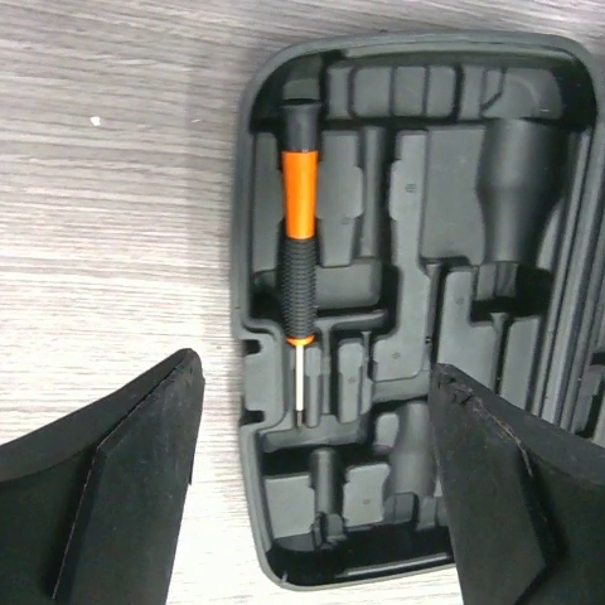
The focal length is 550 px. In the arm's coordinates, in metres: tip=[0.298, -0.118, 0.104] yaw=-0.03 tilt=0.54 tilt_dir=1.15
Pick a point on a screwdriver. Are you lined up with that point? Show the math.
Screwdriver: pixel (300, 110)
Spot straight below the gripper: (277, 289)
Error right in the picture ≈ 0.009 m
Error up in the picture ≈ 0.065 m
Picture right, in the arm's axes = (cos(yaw), sin(yaw)) = (cos(-0.03), sin(-0.03)) = (1.000, -0.030)
Picture up, in the arm's axes = (-sin(yaw), cos(yaw)) = (0.030, 1.000)
Move = error right · picture right + error up · picture up = 0.009 · (1.000, -0.030) + 0.065 · (0.030, 1.000) = (0.011, 0.065) m
Target = tip + move = (0.298, -0.118) + (0.011, 0.065) = (0.309, -0.053) m
Length of the move = √(0.011² + 0.065²) = 0.066 m
Lined up (within 0.02 m)? 0.066 ≥ 0.02, so no
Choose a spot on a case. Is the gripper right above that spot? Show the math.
Case: pixel (586, 230)
Spot straight below the gripper: (277, 289)
Error right in the picture ≈ 0.132 m
Error up in the picture ≈ 0.017 m
Picture right, in the arm's axes = (cos(yaw), sin(yaw)) = (cos(-0.03), sin(-0.03)) = (1.000, -0.030)
Picture up, in the arm's axes = (-sin(yaw), cos(yaw)) = (0.030, 1.000)
Move = error right · picture right + error up · picture up = 0.132 · (1.000, -0.030) + 0.017 · (0.030, 1.000) = (0.133, 0.013) m
Target = tip + move = (0.298, -0.118) + (0.133, 0.013) = (0.431, -0.105) m
Length of the move = √(0.133² + 0.013²) = 0.134 m
Lined up (within 0.02 m)? 0.134 ≥ 0.02, so no
